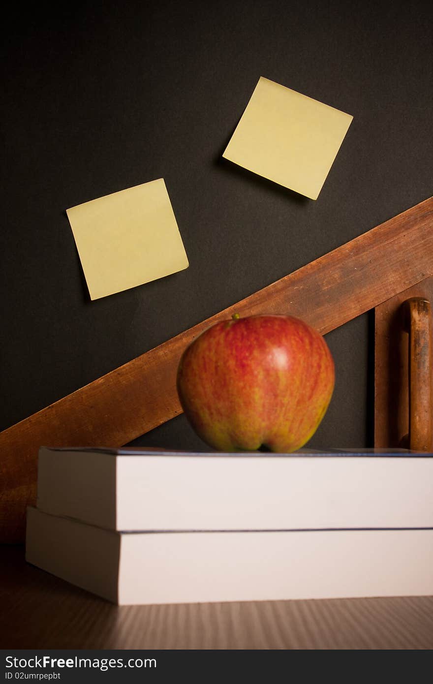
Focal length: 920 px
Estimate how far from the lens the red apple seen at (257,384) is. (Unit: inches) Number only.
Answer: 19.4
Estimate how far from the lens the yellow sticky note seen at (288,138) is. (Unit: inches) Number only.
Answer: 26.3
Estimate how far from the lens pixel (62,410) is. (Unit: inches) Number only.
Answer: 24.7
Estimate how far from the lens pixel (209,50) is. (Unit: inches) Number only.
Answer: 26.8
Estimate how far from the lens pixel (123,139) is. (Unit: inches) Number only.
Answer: 26.4
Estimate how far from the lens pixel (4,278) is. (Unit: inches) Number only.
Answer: 25.7
